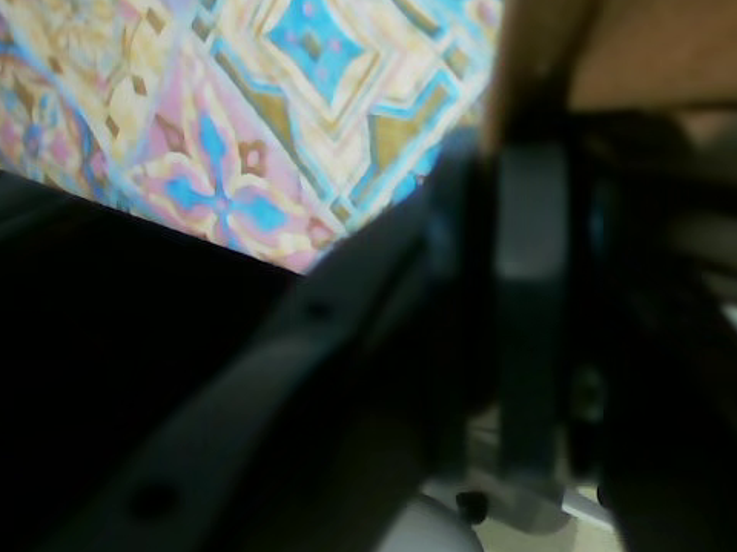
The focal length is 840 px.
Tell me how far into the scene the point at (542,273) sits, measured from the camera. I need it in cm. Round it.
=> around 9 cm
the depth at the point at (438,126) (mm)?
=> around 227 mm
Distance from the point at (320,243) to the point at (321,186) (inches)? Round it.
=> around 1 in
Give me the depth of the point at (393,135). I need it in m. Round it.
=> around 0.24 m
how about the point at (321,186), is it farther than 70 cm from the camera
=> no
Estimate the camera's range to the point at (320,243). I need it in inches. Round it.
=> around 11 in
